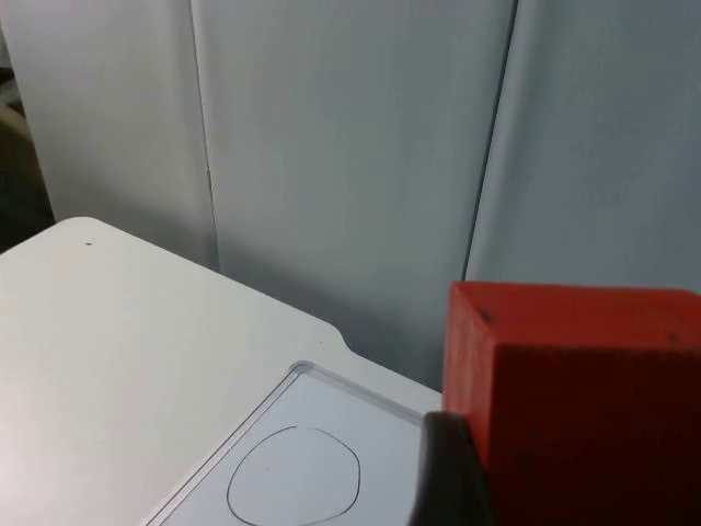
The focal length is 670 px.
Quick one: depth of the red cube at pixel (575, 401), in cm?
Maybe 9.7 centimetres.
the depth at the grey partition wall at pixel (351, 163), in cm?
About 77.9 centimetres from the camera.
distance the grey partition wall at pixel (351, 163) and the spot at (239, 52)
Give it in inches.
Just about 7.2 inches.
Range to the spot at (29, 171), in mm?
That's 1902 millimetres.
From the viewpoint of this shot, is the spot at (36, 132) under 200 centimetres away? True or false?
true
